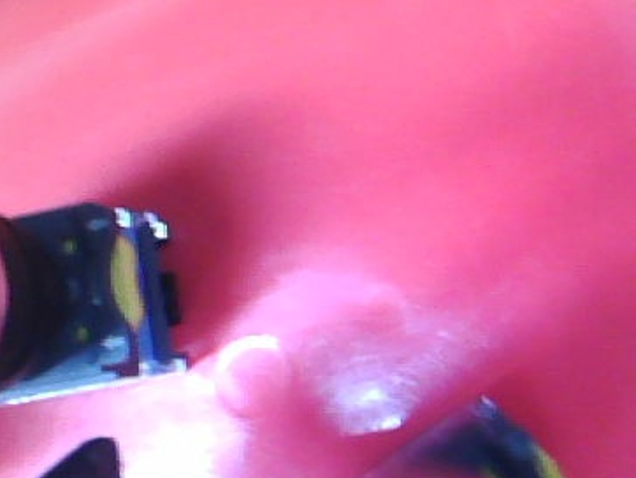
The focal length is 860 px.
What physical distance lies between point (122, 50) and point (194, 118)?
20mm

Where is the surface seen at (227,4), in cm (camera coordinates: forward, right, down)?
(17.5, -1.8, -4.6)

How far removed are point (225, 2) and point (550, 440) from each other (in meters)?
0.105

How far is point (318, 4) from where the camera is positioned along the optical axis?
0.172 m

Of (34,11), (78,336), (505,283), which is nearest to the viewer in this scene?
(78,336)

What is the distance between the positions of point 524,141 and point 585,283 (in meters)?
0.029

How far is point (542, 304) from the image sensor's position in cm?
15.8

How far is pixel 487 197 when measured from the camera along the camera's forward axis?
0.162m

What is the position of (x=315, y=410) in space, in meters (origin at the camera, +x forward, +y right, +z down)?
(0.163, 0.000, 0.032)

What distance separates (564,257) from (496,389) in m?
0.028

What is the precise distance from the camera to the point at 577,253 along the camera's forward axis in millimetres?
157

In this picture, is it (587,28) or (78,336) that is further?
(587,28)

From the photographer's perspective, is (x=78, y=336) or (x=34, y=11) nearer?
(x=78, y=336)

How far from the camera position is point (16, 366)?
0.119 m

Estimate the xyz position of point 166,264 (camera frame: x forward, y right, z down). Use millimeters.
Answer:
(171, -29, 5)

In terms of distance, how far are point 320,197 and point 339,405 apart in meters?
0.040

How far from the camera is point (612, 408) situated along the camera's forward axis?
0.153 m

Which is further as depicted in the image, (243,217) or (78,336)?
(243,217)

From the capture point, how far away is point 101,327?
13.0 centimetres

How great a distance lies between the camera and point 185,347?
168 mm

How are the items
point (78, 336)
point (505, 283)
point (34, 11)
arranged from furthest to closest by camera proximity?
point (34, 11), point (505, 283), point (78, 336)

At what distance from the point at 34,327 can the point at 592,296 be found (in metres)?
0.095

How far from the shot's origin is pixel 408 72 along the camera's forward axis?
0.549 ft
